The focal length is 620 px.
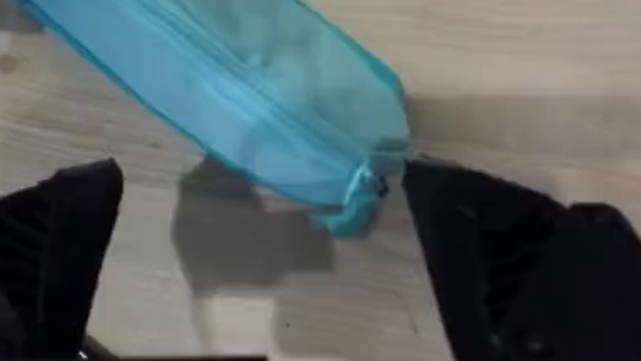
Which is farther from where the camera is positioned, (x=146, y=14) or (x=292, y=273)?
(x=292, y=273)

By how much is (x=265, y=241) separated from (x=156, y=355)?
0.081 m

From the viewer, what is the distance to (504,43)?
305 millimetres

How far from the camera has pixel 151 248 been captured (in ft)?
1.035

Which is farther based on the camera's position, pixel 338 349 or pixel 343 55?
pixel 338 349

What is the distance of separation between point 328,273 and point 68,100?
0.529 feet

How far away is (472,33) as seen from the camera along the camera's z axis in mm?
305

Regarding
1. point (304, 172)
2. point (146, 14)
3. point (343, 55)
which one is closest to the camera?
point (146, 14)

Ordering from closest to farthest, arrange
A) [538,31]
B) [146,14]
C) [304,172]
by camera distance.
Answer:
[146,14]
[304,172]
[538,31]

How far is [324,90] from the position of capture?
23.7cm

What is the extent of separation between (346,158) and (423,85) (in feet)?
0.312

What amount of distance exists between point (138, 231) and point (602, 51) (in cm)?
24.3

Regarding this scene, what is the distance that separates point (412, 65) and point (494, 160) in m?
0.060

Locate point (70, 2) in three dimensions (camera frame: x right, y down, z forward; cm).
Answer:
(-11.2, -8.0, 26.3)

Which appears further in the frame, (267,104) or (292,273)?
(292,273)

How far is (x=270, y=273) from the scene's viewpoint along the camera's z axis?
1.031ft

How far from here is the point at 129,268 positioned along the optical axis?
31.6cm

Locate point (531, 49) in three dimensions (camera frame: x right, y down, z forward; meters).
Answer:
(0.100, -0.063, 0.305)

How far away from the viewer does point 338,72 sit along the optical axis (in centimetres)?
24.8

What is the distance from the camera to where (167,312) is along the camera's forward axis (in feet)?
1.039

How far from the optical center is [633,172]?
0.306m

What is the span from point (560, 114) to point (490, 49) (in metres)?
0.044

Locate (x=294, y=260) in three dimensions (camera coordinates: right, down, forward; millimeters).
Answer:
(-14, 39, 313)
